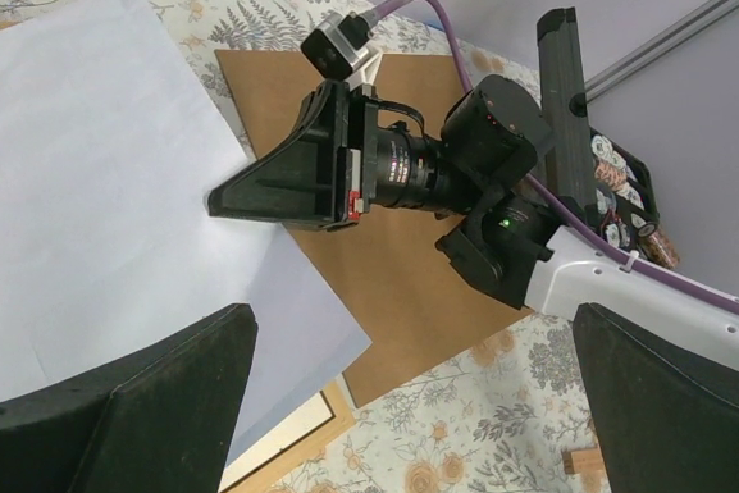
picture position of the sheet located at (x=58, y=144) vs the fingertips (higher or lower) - Higher
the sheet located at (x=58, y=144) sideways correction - Left: 23.5cm
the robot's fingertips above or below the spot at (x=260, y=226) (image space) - Below
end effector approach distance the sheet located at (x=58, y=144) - 19.2cm
